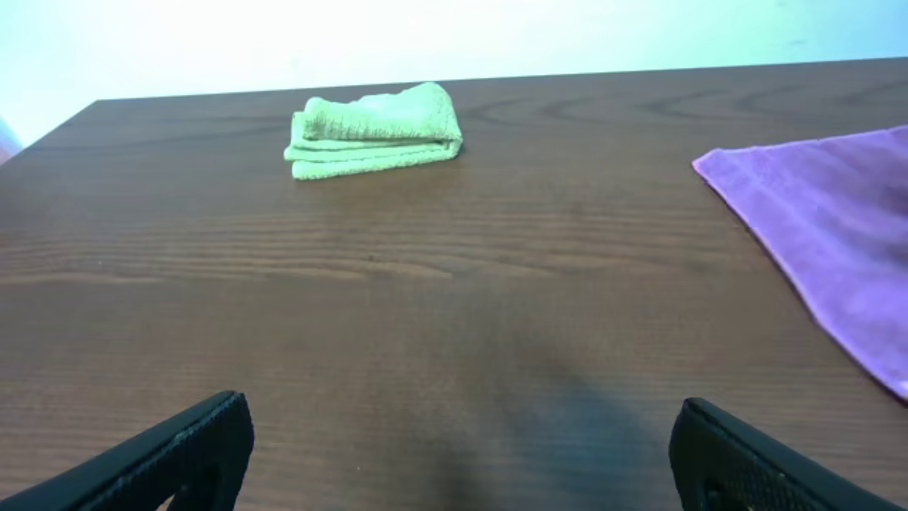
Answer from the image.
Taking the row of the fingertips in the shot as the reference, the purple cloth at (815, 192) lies above it.
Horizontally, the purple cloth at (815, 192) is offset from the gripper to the right.
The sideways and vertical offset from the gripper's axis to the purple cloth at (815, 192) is 28.5 centimeters right and 4.2 centimeters down.
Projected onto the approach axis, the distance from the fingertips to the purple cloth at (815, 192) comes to 27.9 centimeters.
